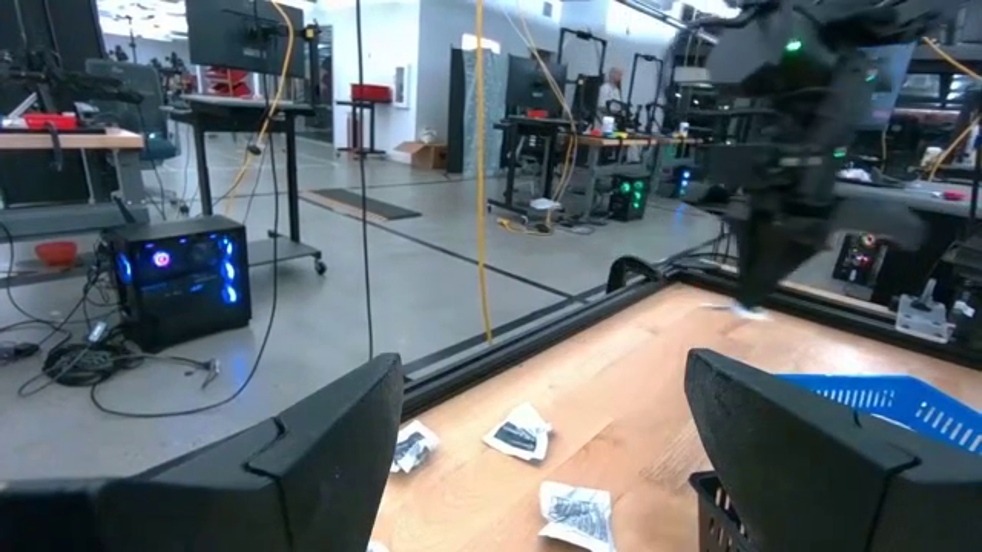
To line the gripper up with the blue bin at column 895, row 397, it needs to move 0.318 meters right.
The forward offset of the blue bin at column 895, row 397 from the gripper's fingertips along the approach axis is 0.252 meters.
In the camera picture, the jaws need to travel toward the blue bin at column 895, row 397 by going down.
